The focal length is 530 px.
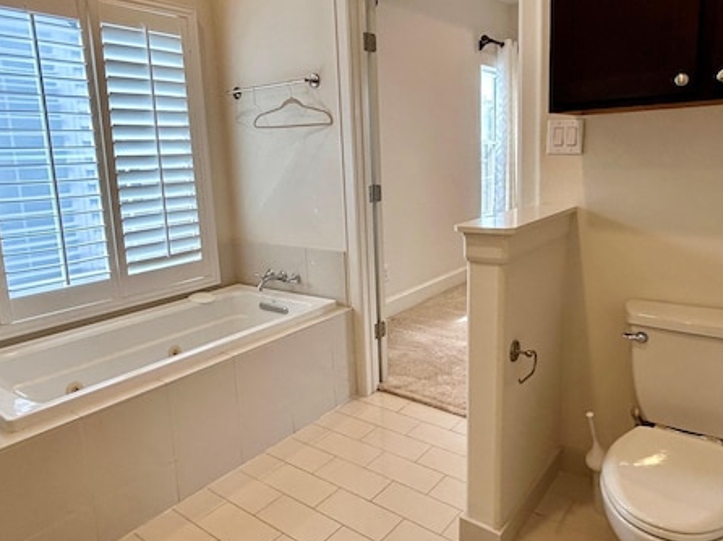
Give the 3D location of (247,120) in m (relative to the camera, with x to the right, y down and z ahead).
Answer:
(-0.66, -0.88, 3.05)

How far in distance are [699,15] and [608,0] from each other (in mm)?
246

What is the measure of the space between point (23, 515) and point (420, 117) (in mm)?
3513

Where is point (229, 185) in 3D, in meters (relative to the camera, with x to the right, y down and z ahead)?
(-0.80, -0.52, 3.22)

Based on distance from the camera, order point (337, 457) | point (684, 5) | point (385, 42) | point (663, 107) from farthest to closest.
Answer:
point (385, 42), point (337, 457), point (663, 107), point (684, 5)

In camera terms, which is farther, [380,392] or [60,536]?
[380,392]

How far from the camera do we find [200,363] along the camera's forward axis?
2.18 meters

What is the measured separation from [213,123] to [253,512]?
2.13 m

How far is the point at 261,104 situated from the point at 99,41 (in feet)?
2.74

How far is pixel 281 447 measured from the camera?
246cm

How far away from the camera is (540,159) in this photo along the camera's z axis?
6.51ft

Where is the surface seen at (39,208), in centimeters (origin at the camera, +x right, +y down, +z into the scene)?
(-145, -28, 241)

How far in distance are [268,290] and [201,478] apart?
3.94 feet

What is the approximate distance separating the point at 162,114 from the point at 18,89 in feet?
2.23

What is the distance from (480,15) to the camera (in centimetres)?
466

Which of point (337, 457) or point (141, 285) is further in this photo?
point (141, 285)

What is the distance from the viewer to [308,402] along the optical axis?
2.64m

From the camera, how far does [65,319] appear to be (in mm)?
2585

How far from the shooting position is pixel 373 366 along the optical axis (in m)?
2.93

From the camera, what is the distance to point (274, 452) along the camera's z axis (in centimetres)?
242

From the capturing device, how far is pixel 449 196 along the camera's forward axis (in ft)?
15.2

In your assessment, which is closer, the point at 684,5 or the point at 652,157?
the point at 684,5

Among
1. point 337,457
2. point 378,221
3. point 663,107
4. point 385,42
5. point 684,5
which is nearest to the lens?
point 684,5
